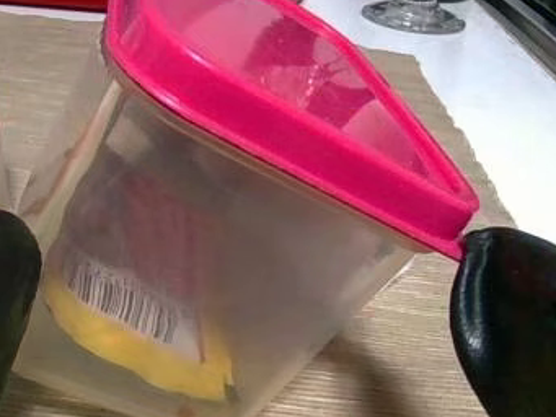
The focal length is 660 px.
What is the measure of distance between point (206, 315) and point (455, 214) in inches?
1.62

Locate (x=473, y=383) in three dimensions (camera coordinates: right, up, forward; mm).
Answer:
(27, -25, 98)

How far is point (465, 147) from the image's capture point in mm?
260

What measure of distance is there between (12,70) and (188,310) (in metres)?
0.213

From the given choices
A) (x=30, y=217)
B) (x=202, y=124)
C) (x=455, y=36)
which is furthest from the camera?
(x=455, y=36)

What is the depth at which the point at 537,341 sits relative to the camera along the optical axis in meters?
0.084

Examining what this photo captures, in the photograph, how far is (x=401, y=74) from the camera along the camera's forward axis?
0.329m

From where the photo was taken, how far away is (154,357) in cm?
11.0

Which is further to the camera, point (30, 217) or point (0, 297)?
point (30, 217)

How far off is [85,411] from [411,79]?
0.246m

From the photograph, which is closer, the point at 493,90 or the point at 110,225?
the point at 110,225

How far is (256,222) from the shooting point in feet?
0.311

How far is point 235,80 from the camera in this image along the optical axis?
80mm

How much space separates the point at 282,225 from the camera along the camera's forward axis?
0.312ft

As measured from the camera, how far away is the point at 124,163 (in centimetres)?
9.1

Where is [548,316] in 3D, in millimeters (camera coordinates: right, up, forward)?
(31, -13, 82)

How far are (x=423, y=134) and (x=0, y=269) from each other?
7.2cm

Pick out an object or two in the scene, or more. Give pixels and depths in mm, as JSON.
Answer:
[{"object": "pink lid", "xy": [282, 119], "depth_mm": 83}]
